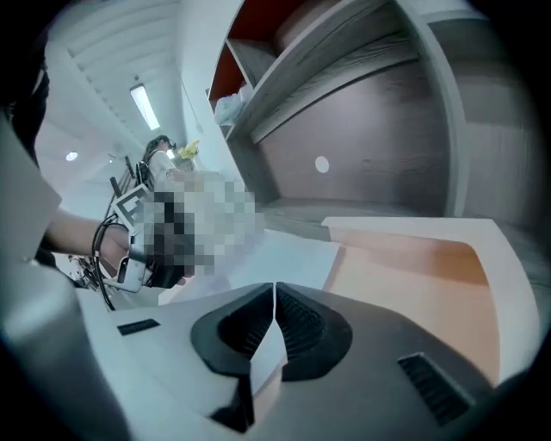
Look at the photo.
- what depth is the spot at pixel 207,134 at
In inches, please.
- About 42.2 inches
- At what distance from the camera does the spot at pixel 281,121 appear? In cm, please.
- About 35.9 centimeters
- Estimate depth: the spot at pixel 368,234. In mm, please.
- About 158 millimeters
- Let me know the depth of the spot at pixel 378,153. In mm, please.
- About 216 millimeters
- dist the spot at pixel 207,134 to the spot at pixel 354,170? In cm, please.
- About 138.2 centimeters
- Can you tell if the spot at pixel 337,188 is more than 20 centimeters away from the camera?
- Yes
